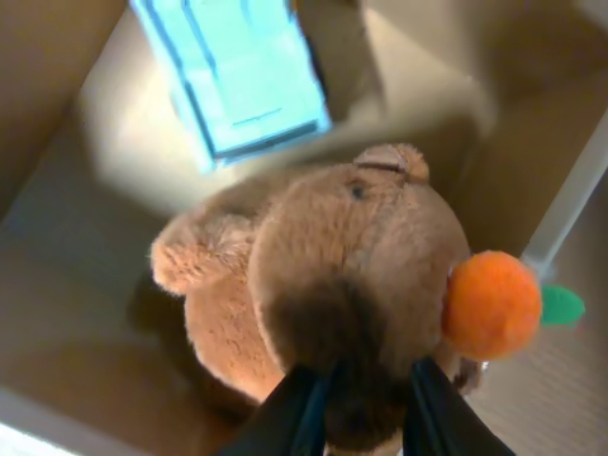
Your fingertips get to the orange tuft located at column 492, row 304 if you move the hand 1 in to the right, 1 in up and 0 in forward.
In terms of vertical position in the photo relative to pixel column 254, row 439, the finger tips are further up.
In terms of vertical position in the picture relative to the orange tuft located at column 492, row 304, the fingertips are further down.
